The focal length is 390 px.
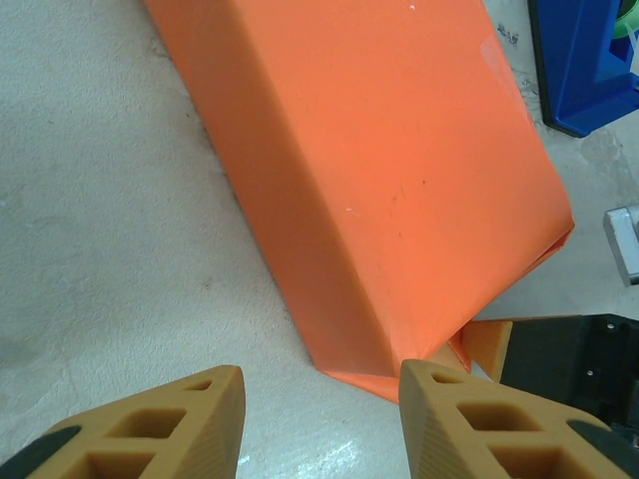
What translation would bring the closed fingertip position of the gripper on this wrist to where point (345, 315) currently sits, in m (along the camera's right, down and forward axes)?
(0.011, -0.004, 0.058)

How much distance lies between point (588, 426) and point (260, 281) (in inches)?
5.84

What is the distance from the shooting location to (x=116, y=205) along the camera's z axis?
0.165m

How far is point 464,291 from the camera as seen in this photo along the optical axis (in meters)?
0.158

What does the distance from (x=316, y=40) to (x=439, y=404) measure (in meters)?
0.129

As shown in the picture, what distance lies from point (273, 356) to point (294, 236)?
0.066 m

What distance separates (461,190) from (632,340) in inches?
4.24

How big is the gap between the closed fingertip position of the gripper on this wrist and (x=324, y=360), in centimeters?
9.4

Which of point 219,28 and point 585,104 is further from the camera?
point 585,104

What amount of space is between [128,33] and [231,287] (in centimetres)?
12.8

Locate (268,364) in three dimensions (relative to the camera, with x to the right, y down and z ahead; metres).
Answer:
(-0.023, 0.061, 0.186)

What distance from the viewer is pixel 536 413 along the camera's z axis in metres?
0.065

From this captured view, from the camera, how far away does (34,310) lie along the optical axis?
14.5 centimetres

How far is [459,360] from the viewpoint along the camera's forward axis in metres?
0.243

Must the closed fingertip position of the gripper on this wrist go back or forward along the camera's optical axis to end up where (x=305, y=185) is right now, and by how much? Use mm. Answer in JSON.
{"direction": "forward", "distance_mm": 44}

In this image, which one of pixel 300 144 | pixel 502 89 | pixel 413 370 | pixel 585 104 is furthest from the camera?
pixel 585 104

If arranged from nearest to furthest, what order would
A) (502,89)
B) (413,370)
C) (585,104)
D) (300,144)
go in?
1. (413,370)
2. (300,144)
3. (502,89)
4. (585,104)

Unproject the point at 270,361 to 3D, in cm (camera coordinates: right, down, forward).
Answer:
(-2.2, 6.0, 18.7)

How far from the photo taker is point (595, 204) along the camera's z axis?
0.379 m

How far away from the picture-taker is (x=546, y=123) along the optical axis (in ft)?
1.164

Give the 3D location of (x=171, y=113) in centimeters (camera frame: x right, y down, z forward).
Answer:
(-6.8, -5.9, 18.4)

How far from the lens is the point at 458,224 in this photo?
0.163 meters

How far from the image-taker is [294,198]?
14.8 cm

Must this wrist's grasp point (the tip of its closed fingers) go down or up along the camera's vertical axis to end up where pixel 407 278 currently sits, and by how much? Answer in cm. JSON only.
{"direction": "up", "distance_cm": 1.9}

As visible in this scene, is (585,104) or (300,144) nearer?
(300,144)
